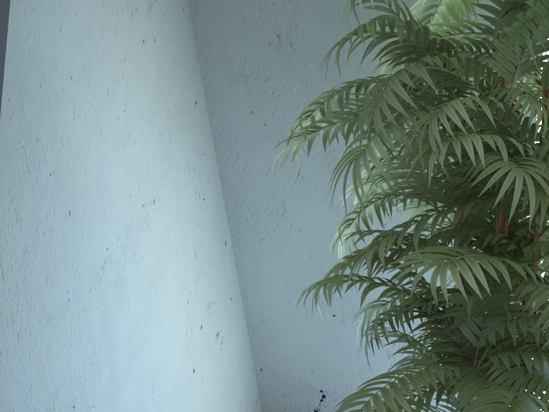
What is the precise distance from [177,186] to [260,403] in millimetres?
1447

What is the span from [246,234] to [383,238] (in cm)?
138

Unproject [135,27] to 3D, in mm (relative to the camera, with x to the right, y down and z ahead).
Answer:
(-405, -519, 2035)

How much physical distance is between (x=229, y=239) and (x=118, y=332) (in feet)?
2.95

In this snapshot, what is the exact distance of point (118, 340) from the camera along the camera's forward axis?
2014 millimetres

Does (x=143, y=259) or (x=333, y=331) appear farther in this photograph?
(x=333, y=331)

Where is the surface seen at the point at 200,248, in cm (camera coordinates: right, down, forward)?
(-27, 16, 256)

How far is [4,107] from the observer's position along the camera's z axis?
150 cm

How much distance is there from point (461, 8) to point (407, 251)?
0.74 metres

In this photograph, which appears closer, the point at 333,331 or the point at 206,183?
the point at 206,183

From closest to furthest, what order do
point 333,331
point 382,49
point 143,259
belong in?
point 382,49, point 143,259, point 333,331

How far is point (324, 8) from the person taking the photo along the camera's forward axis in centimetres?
224

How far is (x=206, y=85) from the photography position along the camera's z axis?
2.51 metres

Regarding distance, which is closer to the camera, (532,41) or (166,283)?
(532,41)

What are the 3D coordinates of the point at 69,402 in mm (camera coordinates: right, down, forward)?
(-541, 517, 1784)

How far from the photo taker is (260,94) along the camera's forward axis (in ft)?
8.09

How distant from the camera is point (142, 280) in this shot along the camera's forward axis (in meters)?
2.14

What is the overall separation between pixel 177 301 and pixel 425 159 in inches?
52.7

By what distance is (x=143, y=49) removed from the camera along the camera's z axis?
208 cm

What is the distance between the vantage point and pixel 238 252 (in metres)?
2.88

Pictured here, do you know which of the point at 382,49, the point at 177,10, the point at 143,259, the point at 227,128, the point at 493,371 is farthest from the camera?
the point at 227,128

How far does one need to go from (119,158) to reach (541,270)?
1.16 metres

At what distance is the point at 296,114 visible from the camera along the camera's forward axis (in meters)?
2.47
